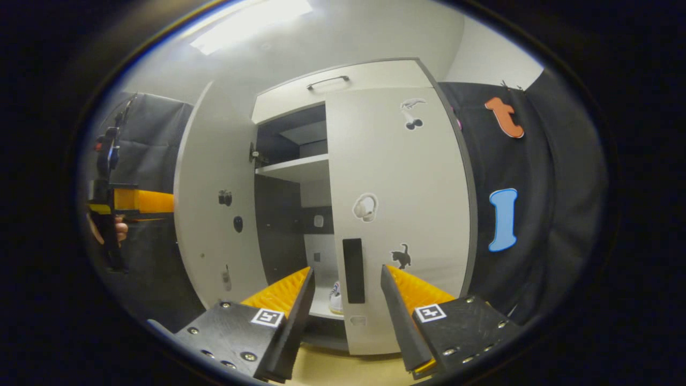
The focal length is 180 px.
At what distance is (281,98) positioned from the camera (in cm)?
38.8

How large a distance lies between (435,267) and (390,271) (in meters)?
0.162

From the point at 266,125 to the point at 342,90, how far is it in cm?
23.9

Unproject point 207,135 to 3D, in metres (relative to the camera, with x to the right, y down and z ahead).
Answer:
(-0.294, -0.150, 0.260)

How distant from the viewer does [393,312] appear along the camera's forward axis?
0.304 feet

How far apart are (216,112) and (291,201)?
420 mm

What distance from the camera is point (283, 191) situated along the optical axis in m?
0.550

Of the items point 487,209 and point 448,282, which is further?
point 487,209

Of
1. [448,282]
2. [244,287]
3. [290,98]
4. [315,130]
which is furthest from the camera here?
[315,130]

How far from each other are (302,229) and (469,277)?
0.576m

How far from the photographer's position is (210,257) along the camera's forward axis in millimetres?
251

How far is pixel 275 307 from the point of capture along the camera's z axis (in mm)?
78

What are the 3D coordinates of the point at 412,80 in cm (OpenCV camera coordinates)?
(15.9, -30.6, 28.8)

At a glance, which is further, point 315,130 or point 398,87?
point 315,130

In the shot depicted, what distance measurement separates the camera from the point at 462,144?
0.245 metres

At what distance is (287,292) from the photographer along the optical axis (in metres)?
0.100

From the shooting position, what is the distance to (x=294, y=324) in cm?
6.7

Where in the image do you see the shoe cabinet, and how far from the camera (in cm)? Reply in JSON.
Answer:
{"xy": [300, 169], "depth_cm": 43.4}
